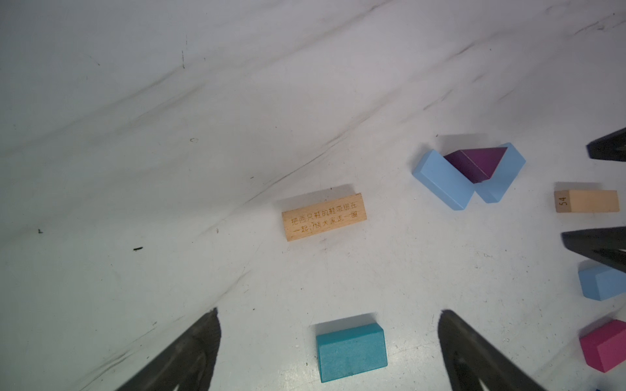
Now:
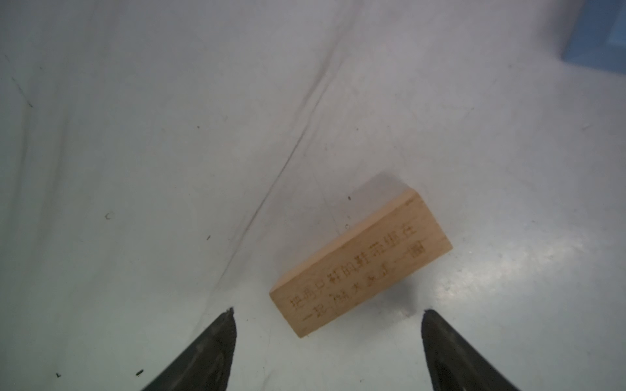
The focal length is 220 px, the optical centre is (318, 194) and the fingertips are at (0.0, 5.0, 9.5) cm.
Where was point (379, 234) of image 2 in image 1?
[342, 202]
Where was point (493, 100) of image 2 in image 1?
[391, 176]
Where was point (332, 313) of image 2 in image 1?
[309, 232]
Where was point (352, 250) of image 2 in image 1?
[329, 205]
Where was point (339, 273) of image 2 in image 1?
[320, 213]
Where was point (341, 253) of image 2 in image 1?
[324, 205]
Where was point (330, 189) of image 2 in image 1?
[324, 181]
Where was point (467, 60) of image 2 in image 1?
[386, 159]
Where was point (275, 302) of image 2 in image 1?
[283, 217]
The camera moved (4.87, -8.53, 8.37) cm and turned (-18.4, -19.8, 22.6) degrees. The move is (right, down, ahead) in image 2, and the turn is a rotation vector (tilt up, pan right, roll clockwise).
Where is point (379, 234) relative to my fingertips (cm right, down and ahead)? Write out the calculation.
In image 1: (342, 202)
Lens distortion: small
Corrected for the turn = (342, 202) rotated by (18.4, 19.8, -22.6) degrees = (414, 99)
Shift in y = 99 - 234 = -135 px
Pixels from centre = 99 - 194 = -95 px
Depth = (focal length · move down - pixels from centre · move ahead) / shift = (220 · (-8.53) - (-95) · 8.37) / (-135) = (-1876.6 - (-795.15)) / (-135) = -1081.45 / (-135) = 8.0 cm
Right of the camera ≈ 2.2 cm
Down from the camera ≈ 1.3 cm
From the fingertips = (right, down, depth) - fingertips = (2.2, 1.3, 8.0) - (0.0, 5.0, 9.5) = (2.2, -3.7, -1.5) cm
Between the fingers? no
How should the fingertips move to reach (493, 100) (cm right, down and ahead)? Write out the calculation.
In image 1: (391, 176)
Lens distortion: small
Corrected for the turn = (391, 176) rotated by (18.4, 19.8, -22.6) degrees = (470, 33)
Shift in y = 33 - 100 = -67 px
Pixels from centre = 33 - 194 = -161 px
Depth = (focal length · move down - pixels from centre · move ahead) / shift = (220 · (-8.53) - (-161) · 8.37) / (-67) = (-1876.6 - (-1347.57)) / (-67) = -529.03 / (-67) = 7.9 cm
Right of the camera ≈ 6.3 cm
Down from the camera ≈ -3.2 cm
From the fingertips = (right, down, depth) - fingertips = (6.3, -3.2, 7.9) - (0.0, 5.0, 9.5) = (6.3, -8.2, -1.6) cm
Between the fingers? no
